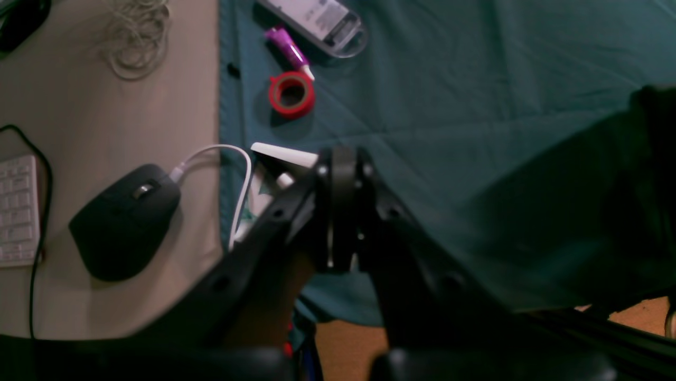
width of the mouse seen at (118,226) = 75 mm.
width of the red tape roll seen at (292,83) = 48 mm.
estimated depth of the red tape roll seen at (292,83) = 305 mm.
